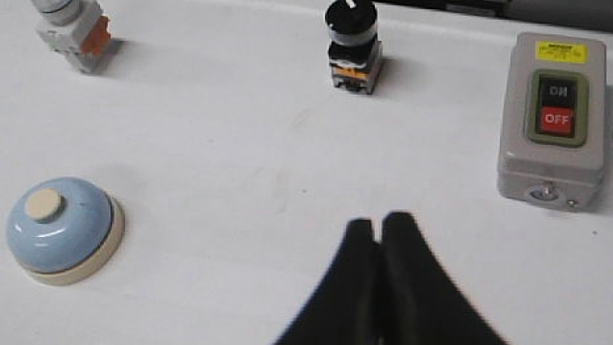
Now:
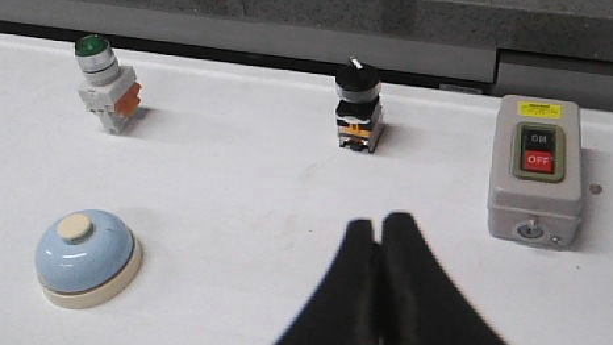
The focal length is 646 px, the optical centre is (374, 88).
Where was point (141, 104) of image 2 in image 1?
[112, 38]
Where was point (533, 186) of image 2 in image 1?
[549, 151]
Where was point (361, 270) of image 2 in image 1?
on the gripper
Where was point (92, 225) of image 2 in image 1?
[64, 201]
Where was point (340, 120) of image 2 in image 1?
[332, 63]
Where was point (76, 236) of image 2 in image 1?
[47, 215]
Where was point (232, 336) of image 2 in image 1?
[223, 316]
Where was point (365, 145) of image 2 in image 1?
[362, 86]
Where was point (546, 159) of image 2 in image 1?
[566, 118]
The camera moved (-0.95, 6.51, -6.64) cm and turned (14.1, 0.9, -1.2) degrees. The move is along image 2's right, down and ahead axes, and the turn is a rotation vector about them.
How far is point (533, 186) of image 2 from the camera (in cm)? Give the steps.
Match in image 1: (549, 151)
Lens distortion: small
Without the rotation = (549, 151) rotated by (-14.1, -0.9, 1.2) degrees = (545, 322)
Parallax in y = 322 - 186 = 136 px
Pixels from centre = 322 - 88 = 234 px
Depth = (focal length × move down - pixels from centre × move ahead) / parallax = (646 × 6.51 - 234 × (-6.64)) / 136 = (4205.46 - (-1553.76)) / 136 = 5759.22 / 136 = 42.3 cm
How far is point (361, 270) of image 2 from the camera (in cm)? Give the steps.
Match in image 1: it moves with the camera, so can't triangulate
Estimated depth ≈ 9.1 cm
